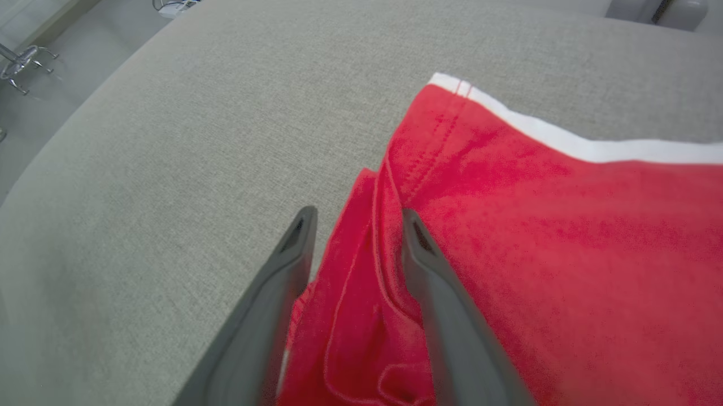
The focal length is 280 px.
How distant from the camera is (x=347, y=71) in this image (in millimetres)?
220

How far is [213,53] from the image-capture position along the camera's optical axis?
0.300 m

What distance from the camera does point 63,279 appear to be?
8.49 inches

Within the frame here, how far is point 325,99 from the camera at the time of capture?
0.209 m

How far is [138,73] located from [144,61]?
25mm

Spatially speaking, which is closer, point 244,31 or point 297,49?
point 297,49

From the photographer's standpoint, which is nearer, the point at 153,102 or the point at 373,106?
the point at 373,106

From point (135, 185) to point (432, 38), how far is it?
0.907ft

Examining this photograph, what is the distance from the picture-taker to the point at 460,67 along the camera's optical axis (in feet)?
0.629

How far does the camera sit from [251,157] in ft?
0.661

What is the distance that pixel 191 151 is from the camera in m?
0.225

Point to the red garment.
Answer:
(564, 237)

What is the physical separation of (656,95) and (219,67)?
34.7 centimetres

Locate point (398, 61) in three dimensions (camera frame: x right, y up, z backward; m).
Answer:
(0.030, 0.106, -0.211)

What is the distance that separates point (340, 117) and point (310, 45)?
0.107 meters

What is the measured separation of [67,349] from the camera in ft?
0.615

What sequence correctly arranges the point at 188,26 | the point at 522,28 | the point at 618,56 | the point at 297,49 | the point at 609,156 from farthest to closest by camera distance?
the point at 188,26 → the point at 297,49 → the point at 522,28 → the point at 618,56 → the point at 609,156

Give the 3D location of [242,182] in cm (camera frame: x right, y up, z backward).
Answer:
(-8.2, 1.2, -19.3)
